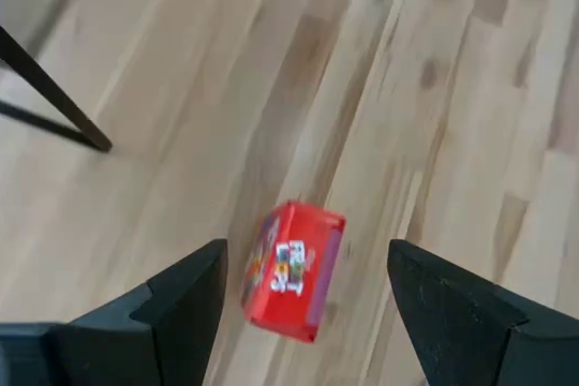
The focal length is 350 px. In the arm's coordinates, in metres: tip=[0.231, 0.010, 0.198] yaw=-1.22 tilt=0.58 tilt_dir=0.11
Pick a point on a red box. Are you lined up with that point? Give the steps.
Red box: at (293, 269)
Spot straight below the gripper: (276, 262)
Gap right in the image ≈ 0.009 m
Gap up in the image ≈ -0.004 m
Image right, in the arm's axes = (cos(yaw), sin(yaw)) = (cos(-1.22), sin(-1.22)) = (0.344, -0.939)
Image up, in the arm's axes = (-sin(yaw), cos(yaw)) = (0.939, 0.344)
Move = gap right · image right + gap up · image up = 0.009 · (0.344, -0.939) + (-0.004) · (0.939, 0.344) = (-0.001, -0.010) m
Target = tip + move = (0.231, 0.010) + (-0.001, -0.010) = (0.230, 0.000) m
Distance to move = √((-0.001)² + (-0.010)²) = 0.010 m
Lined up (within 0.02 m)? 0.010 < 0.02, so yes
